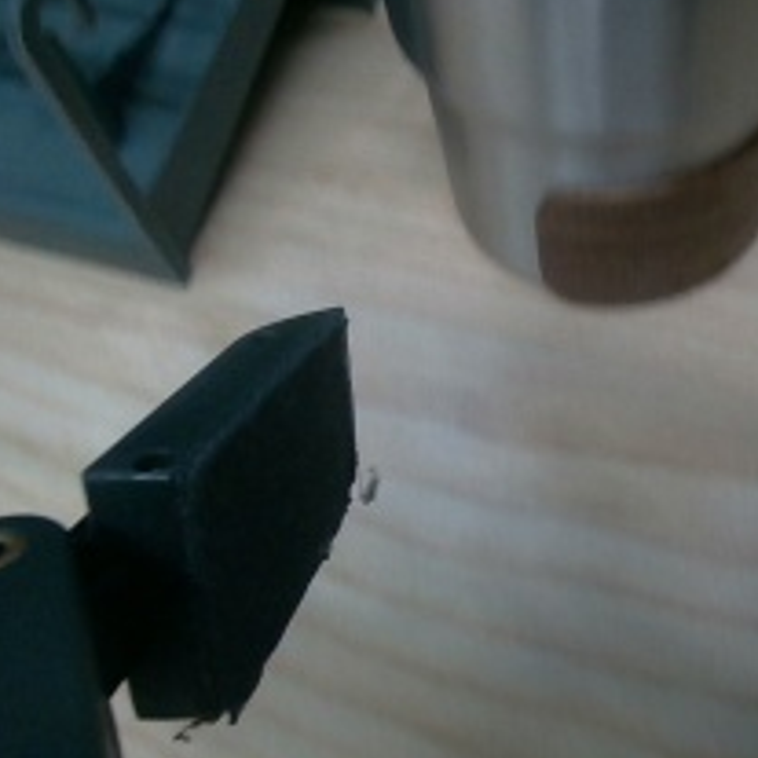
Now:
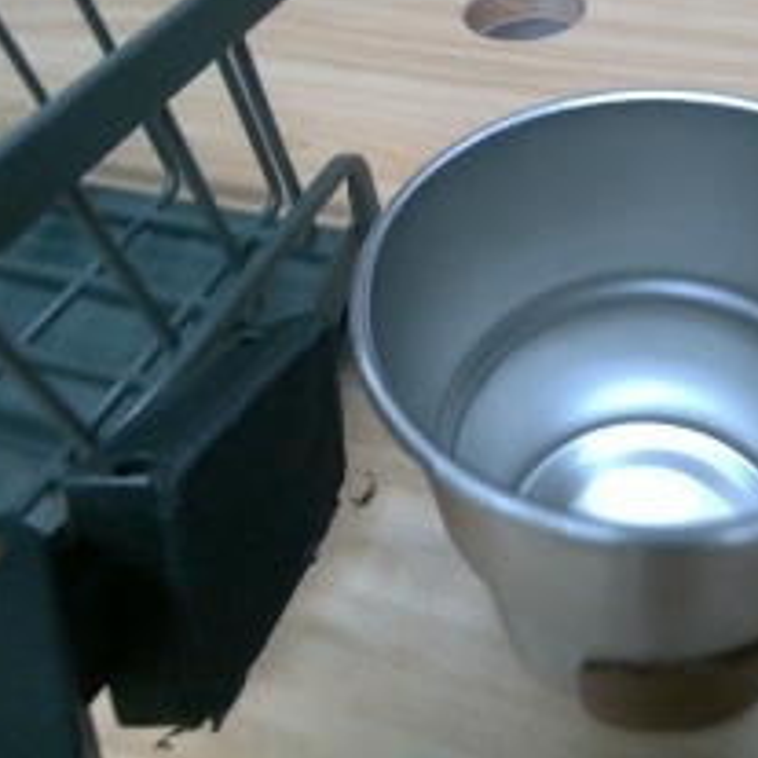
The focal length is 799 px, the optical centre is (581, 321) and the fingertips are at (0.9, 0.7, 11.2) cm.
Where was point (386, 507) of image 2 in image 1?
[353, 141]
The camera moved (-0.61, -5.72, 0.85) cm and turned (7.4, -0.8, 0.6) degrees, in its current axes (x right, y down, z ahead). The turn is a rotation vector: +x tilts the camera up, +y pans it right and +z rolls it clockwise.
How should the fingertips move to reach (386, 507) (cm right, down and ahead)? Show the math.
In image 1: (353, 141)
Lens distortion: small
With the camera's turn undone = (353, 141) rotated by (-7.4, 0.8, -0.6) degrees = (368, 250)
Disparity in y = 250 − 507 = -257 px
Pixels from centre = 250 − 321 = -71 px
Depth = (focal length × move down − pixels from centre × move ahead) ÷ disparity = (799 × (-5.72) − (-71) × 0.85) ÷ (-257) = (-4570.28 − (-60.35)) ÷ (-257) = -4509.93 ÷ (-257) = 17.5 cm
Right of the camera = (x − centre x) × depth ÷ focal length = (386 − 581) × 17.5 ÷ 799 = -4.3 cm
Down from the camera = (y − centre y) × depth ÷ focal length = (507 − 321) × 17.5 ÷ 799 = 4.1 cm
Offset = (right, down, depth) − fingertips = (-4.3, 4.1, 17.5) − (0.9, 0.7, 11.2) = (-5.2, 3.4, 6.3) cm
Between the fingers? no
